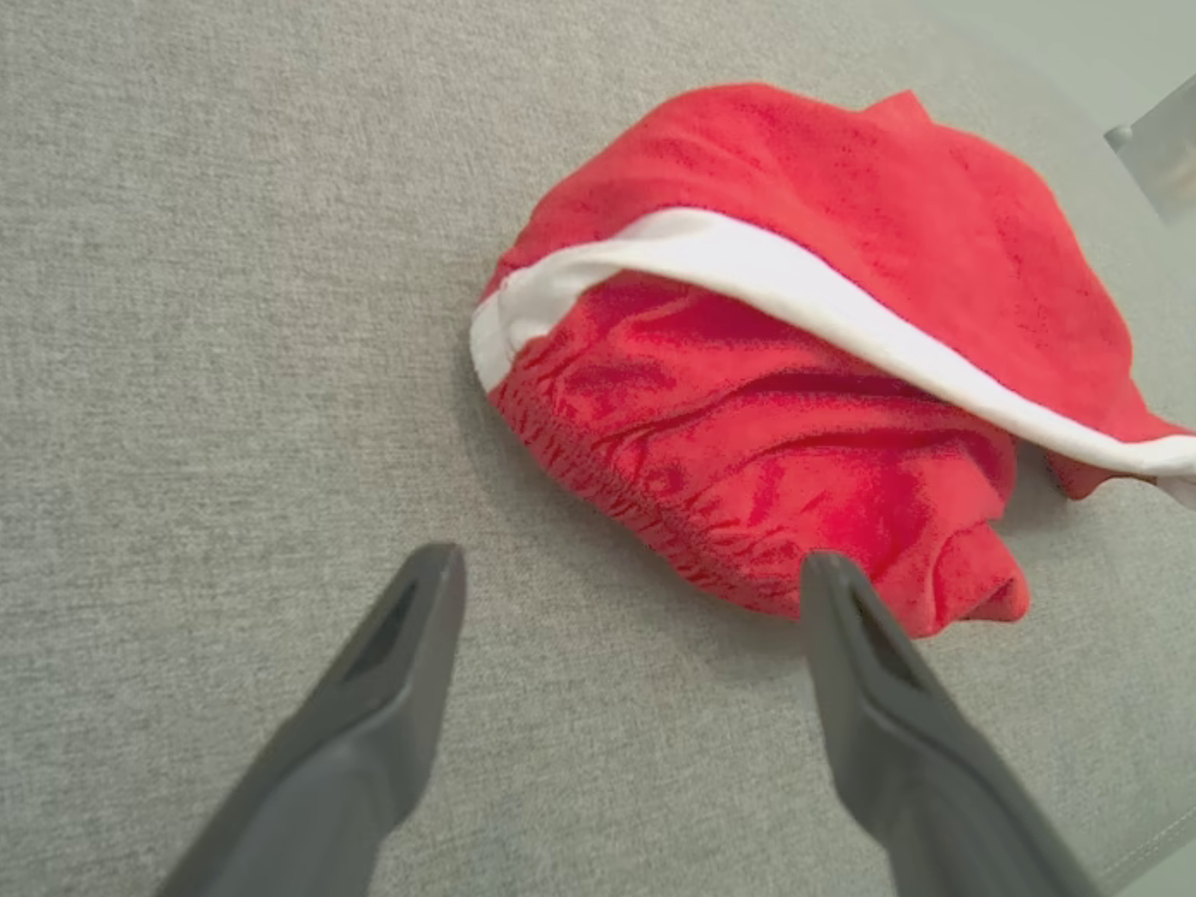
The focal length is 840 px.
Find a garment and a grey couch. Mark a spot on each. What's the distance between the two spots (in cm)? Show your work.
Garment: at (794, 310), depth ≈ 16.5 cm
Grey couch: at (14, 224), depth ≈ 15.9 cm
Offset in the image plane ≈ 15.2 cm
Depth offset = 16.5 − 15.9 = 0.6 cm
Straight-line distance = √(offset in the image plane² + depth offset²) = √(15.2² + 0.6²) = 15.2 cm
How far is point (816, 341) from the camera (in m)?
0.174
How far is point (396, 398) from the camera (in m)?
0.189
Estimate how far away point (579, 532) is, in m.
0.201
